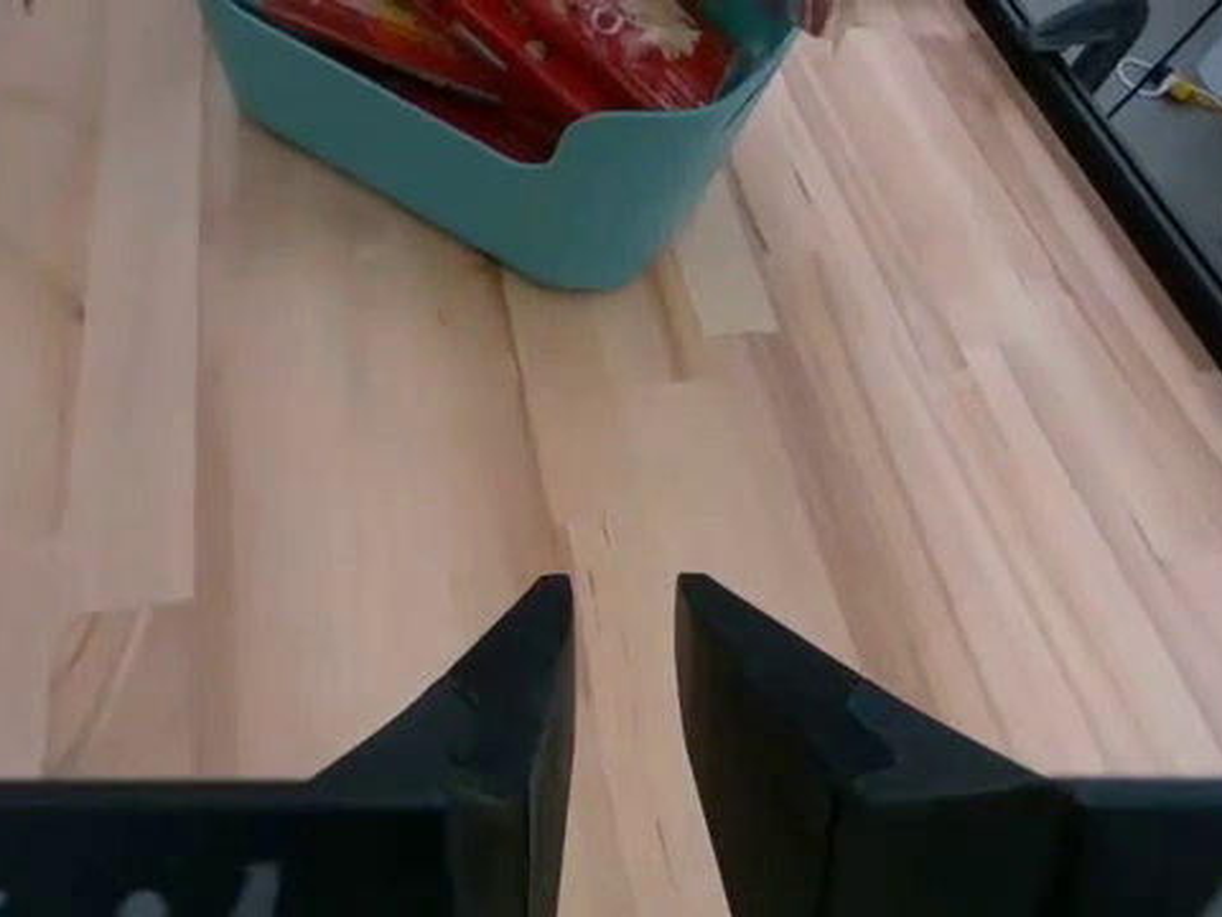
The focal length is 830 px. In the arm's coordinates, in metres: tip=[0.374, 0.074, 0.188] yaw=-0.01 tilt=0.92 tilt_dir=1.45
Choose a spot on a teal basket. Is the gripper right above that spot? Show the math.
Teal basket: at (574, 217)
Spot straight below the gripper: (505, 828)
Error right in the image: about 0.017 m
Error up in the image: about 0.229 m
Image right, in the arm's axes = (cos(yaw), sin(yaw)) = (cos(-0.01), sin(-0.01)) = (1.000, -0.010)
Image up, in the arm's axes = (-sin(yaw), cos(yaw)) = (0.010, 1.000)
Move = error right * image right + error up * image up = 0.017 * (1.000, -0.010) + 0.229 * (0.010, 1.000) = (0.019, 0.229) m
Target = tip + move = (0.374, 0.074) + (0.019, 0.229) = (0.393, 0.303) m
Distance to move = sqrt(0.019^2 + 0.229^2) = 0.230 m
Lined up (within 0.02 m)? 0.230 >= 0.02, so no
